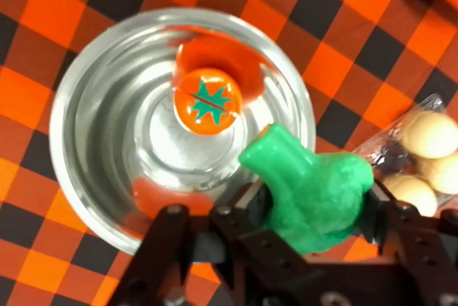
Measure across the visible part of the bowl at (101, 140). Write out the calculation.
Physical size ≈ 17.9 cm
Edges: (57, 176), (281, 50)
Size in pixels = √((281 - 57)² + (176 - 50)²) = 257 px
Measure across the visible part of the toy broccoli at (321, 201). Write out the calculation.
Physical size ≈ 4.9 cm
Edges: (257, 175), (358, 216)
Size in pixels = √((358 - 257)² + (216 - 175)²) = 109 px
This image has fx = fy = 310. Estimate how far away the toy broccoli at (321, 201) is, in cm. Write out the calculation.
Depth = focal length × physical size / size in pixels = 310 × 4.9 / 109 = 13.9 cm
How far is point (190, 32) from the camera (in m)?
0.220
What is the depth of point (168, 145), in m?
0.293
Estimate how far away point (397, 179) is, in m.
0.297
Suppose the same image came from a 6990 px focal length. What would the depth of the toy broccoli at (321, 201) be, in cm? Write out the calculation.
Depth = focal length × physical size / size in pixels = 6990 × 4.9 / 109 = 314.2 cm
